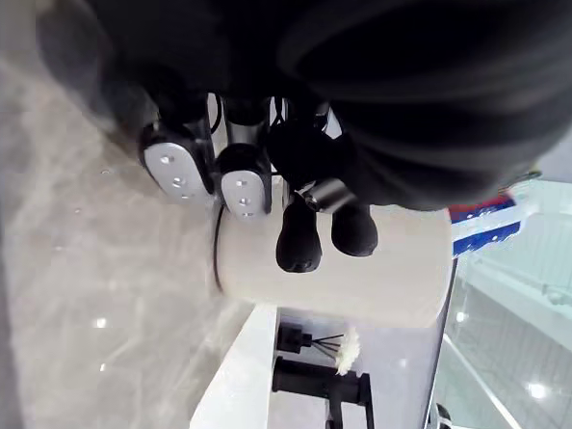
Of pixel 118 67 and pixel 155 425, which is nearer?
pixel 118 67

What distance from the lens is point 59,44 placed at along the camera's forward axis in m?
0.07

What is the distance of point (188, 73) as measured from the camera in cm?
6.7

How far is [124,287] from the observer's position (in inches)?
3.62

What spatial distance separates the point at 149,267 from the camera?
0.10m

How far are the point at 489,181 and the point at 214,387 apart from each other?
187mm

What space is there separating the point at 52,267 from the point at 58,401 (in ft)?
0.11

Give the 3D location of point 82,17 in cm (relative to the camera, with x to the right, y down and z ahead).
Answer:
(-5.0, -4.8, 7.4)

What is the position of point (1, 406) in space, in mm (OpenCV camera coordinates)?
(-62, 42, 61)

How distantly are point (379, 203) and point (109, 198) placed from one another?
0.08 meters

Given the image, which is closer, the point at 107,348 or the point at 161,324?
the point at 107,348

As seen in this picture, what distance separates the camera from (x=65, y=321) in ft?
0.24

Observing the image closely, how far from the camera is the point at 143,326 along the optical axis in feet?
0.33

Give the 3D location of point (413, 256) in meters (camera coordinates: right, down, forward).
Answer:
(0.062, 0.020, 0.138)

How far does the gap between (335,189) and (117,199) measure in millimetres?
65

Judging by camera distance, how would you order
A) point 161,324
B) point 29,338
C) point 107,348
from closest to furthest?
point 29,338 < point 107,348 < point 161,324

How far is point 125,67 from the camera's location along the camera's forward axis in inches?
3.41

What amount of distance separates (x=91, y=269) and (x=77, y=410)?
38 millimetres

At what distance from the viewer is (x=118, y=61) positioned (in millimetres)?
86

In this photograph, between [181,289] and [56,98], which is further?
[181,289]

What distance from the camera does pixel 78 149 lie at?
7.7 centimetres

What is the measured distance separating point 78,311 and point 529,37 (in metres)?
0.11

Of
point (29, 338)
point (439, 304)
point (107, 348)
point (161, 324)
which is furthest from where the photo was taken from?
point (439, 304)
